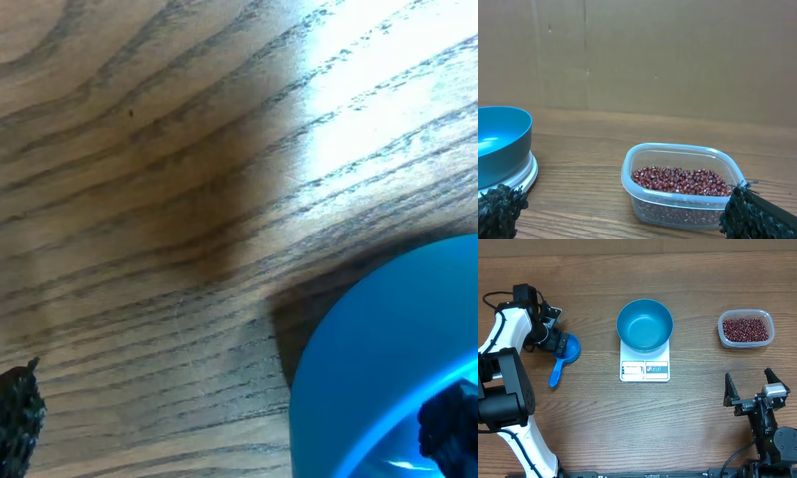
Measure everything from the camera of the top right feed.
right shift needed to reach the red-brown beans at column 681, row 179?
yes
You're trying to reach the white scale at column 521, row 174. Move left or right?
To line up with the white scale at column 521, row 174, the gripper must shift left.
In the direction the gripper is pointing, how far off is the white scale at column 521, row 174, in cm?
The axial distance from the jaws to the white scale at column 521, row 174 is 18.3 centimetres.
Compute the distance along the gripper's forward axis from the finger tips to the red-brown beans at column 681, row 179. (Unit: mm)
Measured along the approach axis, the fingertips are short of the red-brown beans at column 681, row 179 by 179 millimetres.
